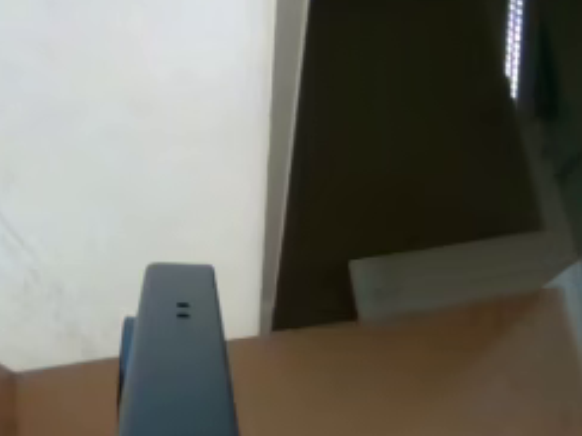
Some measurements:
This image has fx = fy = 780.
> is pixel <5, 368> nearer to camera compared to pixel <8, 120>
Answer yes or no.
No
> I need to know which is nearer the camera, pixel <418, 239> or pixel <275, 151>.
Should be pixel <275, 151>.
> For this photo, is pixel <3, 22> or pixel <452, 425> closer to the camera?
That's pixel <3, 22>.
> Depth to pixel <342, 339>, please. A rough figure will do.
Roughly 1071 mm from the viewpoint.
